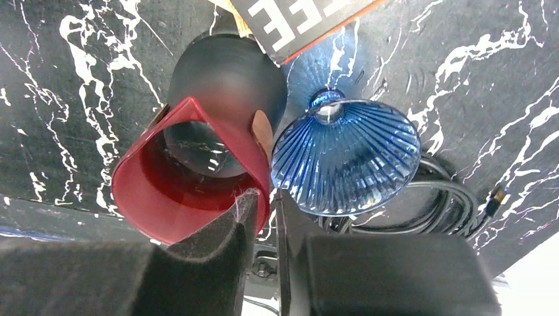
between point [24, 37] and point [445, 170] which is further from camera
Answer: Point [445, 170]
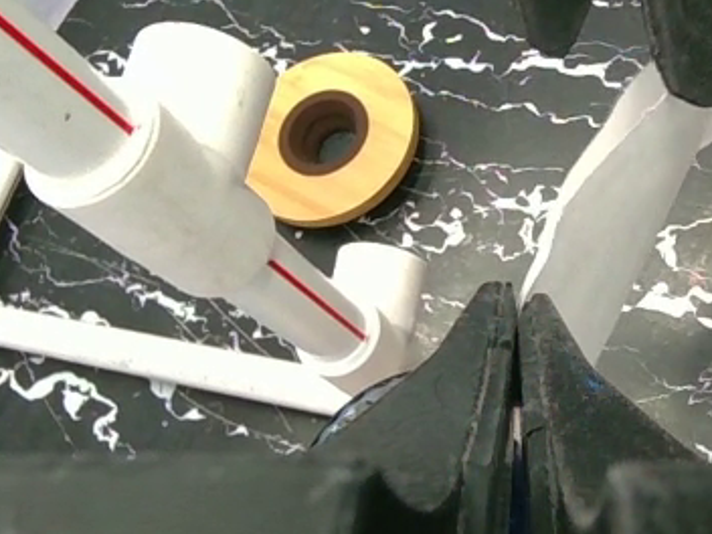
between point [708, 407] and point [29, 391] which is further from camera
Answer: Point [29, 391]
